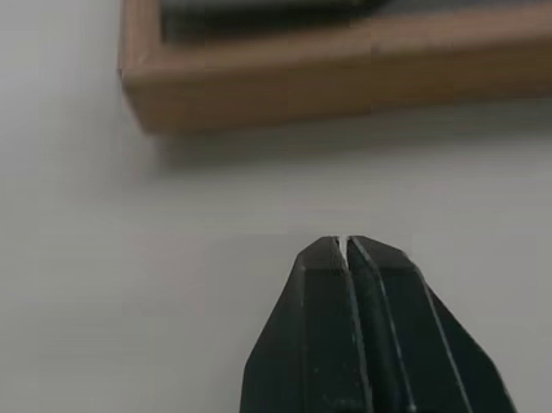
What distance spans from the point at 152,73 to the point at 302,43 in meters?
0.03

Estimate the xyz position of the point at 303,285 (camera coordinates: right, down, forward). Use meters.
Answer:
(0.004, 0.011, 0.072)

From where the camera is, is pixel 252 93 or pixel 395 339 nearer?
pixel 395 339

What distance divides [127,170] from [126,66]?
2.6 cm

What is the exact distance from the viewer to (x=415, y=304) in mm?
67

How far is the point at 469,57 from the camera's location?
0.360ft

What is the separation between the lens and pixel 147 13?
115 millimetres

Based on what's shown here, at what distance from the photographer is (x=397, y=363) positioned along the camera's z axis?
0.06m

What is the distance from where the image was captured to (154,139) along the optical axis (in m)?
0.13

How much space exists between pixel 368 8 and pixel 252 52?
0.089 ft

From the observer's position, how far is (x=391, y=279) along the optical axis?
71 mm

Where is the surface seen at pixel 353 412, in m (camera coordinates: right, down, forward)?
(0.009, 0.023, 0.056)

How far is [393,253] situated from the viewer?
0.264ft

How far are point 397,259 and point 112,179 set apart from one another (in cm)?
7.4

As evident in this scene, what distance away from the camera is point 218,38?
0.360ft

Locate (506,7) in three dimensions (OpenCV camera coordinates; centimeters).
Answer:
(5.0, -4.3, 11.0)

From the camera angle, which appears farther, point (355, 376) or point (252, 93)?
point (252, 93)

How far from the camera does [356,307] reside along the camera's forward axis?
6.9 centimetres
